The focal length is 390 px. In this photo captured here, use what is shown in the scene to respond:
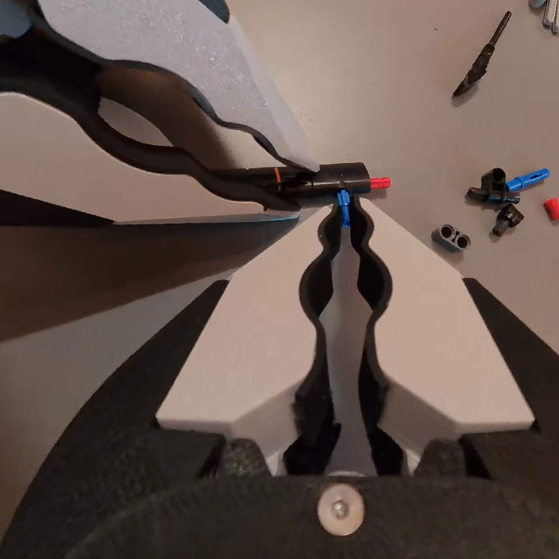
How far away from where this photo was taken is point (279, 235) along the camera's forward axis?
0.157 m

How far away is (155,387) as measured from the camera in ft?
0.247

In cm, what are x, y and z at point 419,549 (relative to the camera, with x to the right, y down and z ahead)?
(1.7, 3.1, 4.7)

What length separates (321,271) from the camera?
0.102 metres

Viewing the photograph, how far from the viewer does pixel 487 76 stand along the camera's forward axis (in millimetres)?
165

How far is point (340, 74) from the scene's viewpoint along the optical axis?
0.535 ft

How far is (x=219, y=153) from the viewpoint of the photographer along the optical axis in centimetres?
15.9

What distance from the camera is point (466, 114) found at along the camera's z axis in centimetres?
16.4

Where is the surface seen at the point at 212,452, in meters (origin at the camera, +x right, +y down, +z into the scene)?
(-0.009, 0.026, 0.065)

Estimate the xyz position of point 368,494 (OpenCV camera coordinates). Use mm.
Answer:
(12, 28, 53)

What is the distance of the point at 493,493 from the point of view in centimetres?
5.0

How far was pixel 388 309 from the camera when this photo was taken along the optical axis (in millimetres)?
83
